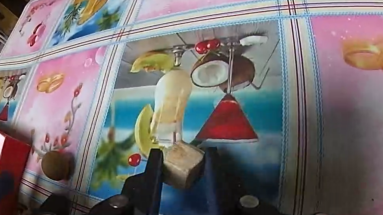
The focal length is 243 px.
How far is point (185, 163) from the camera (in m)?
0.112
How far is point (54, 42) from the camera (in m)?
0.268
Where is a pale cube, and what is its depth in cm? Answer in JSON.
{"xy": [183, 163], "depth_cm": 11.2}
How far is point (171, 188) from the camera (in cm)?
12.8
